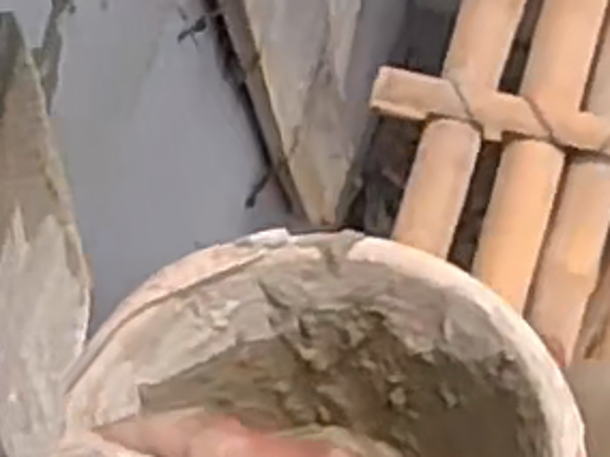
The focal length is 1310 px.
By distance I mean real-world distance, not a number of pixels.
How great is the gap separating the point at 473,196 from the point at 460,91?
10.8cm

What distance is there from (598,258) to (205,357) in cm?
72.0

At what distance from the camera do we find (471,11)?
4.441ft

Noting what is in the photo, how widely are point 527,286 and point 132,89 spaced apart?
44.5 centimetres

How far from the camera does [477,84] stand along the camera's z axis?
133.9 centimetres

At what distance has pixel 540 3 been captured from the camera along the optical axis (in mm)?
1370

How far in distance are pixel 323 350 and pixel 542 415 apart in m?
0.151

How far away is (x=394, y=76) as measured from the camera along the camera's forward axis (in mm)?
1334

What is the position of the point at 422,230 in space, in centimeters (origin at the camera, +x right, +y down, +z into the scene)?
(11.8, 0.2, 133.0)

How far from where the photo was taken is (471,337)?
692 millimetres

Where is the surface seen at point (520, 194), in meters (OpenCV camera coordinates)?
(0.219, -0.035, 1.342)

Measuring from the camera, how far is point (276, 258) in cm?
70.5

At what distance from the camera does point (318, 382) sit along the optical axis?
0.777 meters

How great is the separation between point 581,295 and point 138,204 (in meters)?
0.461

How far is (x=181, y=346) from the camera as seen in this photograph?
711 mm

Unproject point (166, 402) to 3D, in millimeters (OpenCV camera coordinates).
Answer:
(-77, 97, 729)

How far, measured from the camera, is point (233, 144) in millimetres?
1363
